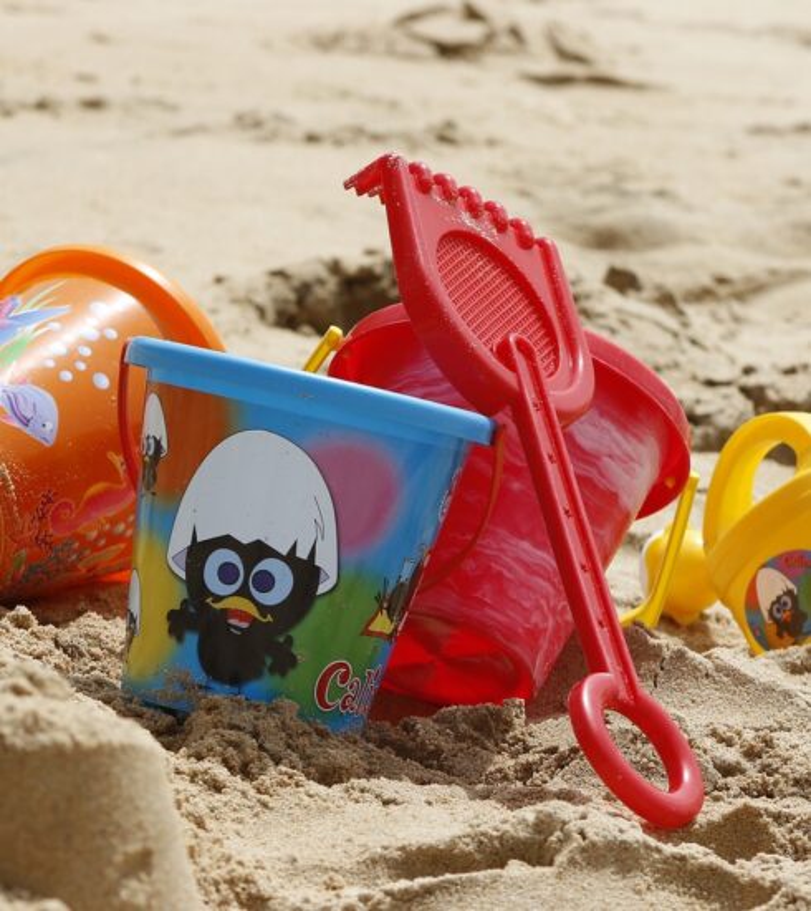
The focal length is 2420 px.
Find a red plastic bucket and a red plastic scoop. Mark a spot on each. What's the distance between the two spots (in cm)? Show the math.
Red plastic bucket: at (512, 550), depth ≈ 121.2 cm
Red plastic scoop: at (545, 385), depth ≈ 115.7 cm
Gap in the image plane ≈ 8.2 cm
Depth gap = 121.2 − 115.7 = 5.5 cm
Total distance = √(gap in the image plane² + depth gap²) = √(8.2² + 5.5²) = 9.9 cm
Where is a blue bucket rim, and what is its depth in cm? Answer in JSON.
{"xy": [303, 386], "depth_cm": 107.4}
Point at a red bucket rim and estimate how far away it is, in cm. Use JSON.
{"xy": [619, 370], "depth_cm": 125.2}
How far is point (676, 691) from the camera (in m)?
1.229
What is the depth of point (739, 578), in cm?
130.1
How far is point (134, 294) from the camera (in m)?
1.308
